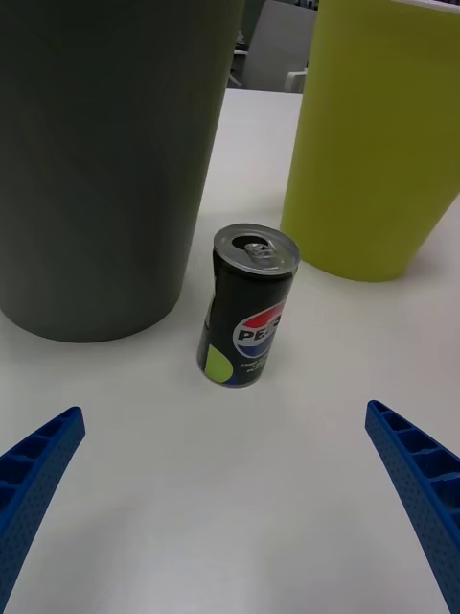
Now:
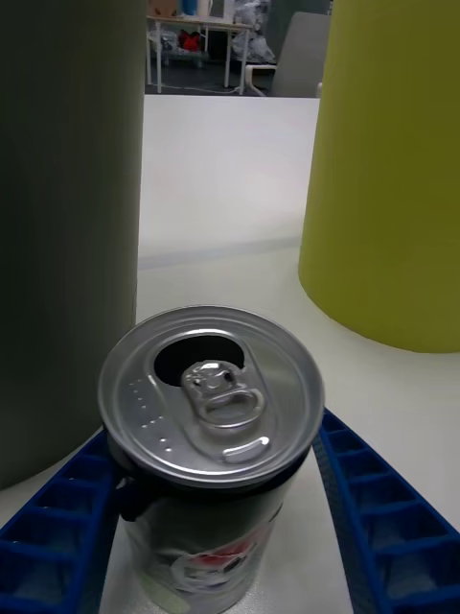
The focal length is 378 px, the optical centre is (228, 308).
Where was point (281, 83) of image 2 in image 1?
[251, 70]
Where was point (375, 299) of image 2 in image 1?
[332, 242]
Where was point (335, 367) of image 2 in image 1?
[307, 284]
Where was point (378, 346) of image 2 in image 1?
[333, 274]
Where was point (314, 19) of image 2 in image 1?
[285, 9]
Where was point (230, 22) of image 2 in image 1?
hidden
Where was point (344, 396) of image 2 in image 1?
[313, 299]
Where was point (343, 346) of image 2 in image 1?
[312, 273]
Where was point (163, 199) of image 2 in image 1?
hidden
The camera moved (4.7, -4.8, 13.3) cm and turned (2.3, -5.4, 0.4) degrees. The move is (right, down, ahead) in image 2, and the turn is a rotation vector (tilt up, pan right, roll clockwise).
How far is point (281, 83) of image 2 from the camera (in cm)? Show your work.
In image 1: (251, 70)
Lens distortion: small
With the camera's turn undone = (251, 70) rotated by (-2.3, 5.4, -0.4) degrees = (284, 88)
Shift in y = 88 - 83 = 5 px, too small to triangulate
Depth: about 290.1 cm
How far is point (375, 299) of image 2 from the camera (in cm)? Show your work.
In image 1: (332, 242)
Lens distortion: small
With the camera's turn undone = (332, 242) rotated by (-2.3, 5.4, -0.4) degrees = (370, 255)
Shift in y = 255 - 299 = -44 px
Pixels from centre = 255 - 308 = -53 px
Depth = (focal length * move down - pixels from centre * move ahead) / shift = (378 * (-4.8) - (-53) * 13.3) / (-44) = (-1814.4 - (-704.9)) / (-44) = -1109.5 / (-44) = 25.2 cm
